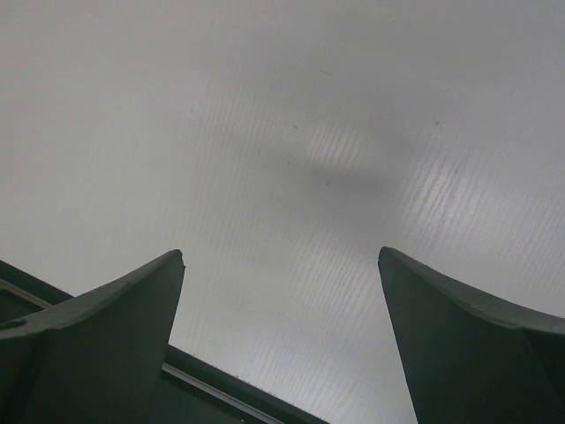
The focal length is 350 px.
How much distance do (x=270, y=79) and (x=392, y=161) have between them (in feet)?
0.352

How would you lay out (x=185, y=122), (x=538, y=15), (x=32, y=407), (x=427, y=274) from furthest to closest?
(x=185, y=122)
(x=538, y=15)
(x=427, y=274)
(x=32, y=407)

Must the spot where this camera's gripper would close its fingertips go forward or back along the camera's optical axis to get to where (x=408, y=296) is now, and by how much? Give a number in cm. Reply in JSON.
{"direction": "back", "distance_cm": 3.1}

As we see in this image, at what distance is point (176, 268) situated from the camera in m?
0.141

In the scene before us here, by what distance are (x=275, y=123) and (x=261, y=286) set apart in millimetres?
132

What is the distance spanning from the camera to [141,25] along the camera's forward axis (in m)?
0.270

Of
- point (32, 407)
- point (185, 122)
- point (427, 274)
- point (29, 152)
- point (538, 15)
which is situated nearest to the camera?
point (32, 407)

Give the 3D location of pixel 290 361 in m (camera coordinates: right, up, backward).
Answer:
(0.005, -0.124, -0.294)

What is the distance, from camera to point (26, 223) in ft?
1.097

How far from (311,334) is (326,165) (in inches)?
5.45

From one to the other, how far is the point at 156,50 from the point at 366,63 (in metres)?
0.164

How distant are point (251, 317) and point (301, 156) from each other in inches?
5.59

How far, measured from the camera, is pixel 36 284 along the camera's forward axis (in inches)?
13.66

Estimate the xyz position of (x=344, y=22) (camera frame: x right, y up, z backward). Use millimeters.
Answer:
(42, 134, -235)

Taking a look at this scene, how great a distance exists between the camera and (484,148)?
0.754 feet

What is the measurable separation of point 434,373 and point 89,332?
9.2cm

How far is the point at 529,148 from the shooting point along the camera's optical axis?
22.4cm

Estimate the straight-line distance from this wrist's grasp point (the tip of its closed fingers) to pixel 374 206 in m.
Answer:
0.127

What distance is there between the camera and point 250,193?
0.274 meters

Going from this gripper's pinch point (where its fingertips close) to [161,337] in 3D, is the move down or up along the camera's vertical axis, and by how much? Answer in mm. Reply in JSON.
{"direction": "down", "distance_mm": 26}

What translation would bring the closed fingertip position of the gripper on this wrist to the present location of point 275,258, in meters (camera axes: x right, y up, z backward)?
(-0.005, -0.016, -0.130)

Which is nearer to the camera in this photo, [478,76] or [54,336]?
[54,336]

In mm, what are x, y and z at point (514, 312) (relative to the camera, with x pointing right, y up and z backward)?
(54, -22, -79)

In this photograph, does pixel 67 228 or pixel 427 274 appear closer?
pixel 427 274

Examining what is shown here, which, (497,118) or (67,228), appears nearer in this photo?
(497,118)

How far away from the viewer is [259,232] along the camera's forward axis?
0.914 feet

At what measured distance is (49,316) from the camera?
0.267 feet
